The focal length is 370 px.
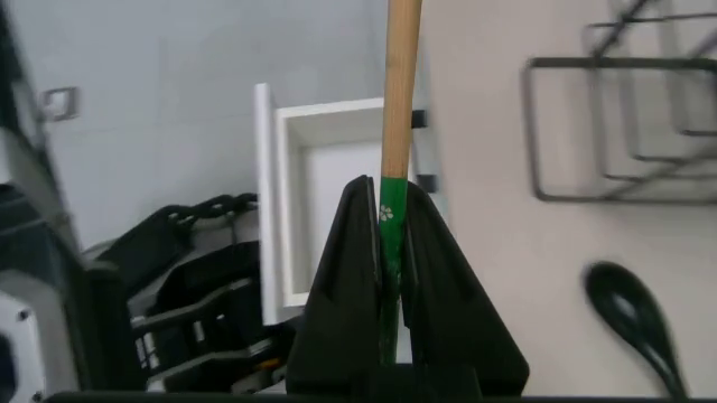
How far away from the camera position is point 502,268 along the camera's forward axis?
273mm

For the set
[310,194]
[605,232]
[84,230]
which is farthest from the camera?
[84,230]

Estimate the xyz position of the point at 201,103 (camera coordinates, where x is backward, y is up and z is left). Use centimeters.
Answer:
(-118.7, 31.7, 51.0)

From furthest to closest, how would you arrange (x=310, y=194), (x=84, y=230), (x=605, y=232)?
(x=84, y=230) → (x=310, y=194) → (x=605, y=232)

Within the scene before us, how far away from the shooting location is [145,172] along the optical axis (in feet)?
3.784

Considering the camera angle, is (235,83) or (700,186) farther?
(235,83)

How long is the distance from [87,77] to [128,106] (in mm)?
212

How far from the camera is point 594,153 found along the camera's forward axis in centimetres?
29.4

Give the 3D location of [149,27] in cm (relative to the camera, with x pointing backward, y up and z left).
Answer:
(-127.8, 61.2, 73.4)

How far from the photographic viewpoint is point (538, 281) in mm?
271

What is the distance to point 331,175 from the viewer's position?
2.293 feet

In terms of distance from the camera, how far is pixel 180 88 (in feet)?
3.964

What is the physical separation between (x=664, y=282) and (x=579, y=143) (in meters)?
0.121

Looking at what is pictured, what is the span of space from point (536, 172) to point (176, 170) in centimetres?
111.4

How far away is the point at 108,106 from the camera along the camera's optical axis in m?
1.227

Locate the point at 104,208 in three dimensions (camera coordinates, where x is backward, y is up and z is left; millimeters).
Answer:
(-1142, -25, 796)

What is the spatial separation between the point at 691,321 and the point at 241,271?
2.633 feet

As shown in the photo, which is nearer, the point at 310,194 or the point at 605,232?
the point at 605,232

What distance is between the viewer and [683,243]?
0.280 meters

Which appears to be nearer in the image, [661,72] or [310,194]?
[661,72]

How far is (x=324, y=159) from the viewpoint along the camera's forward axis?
2.282 feet

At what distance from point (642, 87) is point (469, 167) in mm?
168

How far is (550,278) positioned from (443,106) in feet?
0.515
